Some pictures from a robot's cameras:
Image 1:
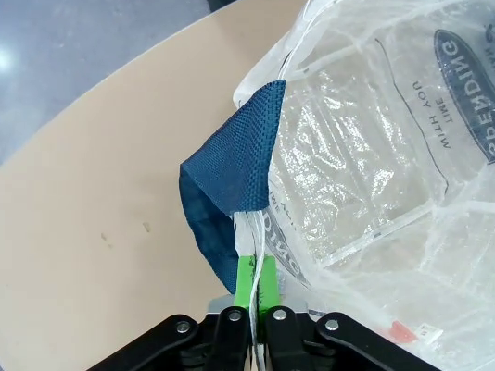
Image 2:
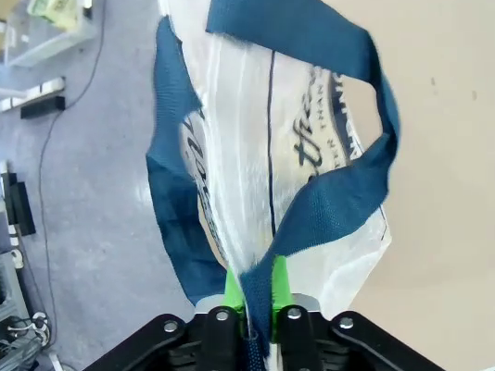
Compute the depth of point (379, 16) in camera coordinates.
about 348 mm
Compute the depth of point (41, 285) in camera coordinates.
about 1659 mm
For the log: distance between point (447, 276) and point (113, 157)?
about 1408 mm
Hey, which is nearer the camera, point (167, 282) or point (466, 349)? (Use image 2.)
point (466, 349)
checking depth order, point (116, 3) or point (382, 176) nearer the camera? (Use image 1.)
point (382, 176)
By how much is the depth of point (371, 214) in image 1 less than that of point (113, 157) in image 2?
1074 mm
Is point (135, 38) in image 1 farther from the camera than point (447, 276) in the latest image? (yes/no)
yes
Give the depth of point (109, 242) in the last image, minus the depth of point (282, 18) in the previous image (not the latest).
1105 mm
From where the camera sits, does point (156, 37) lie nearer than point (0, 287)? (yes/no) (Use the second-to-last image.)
no
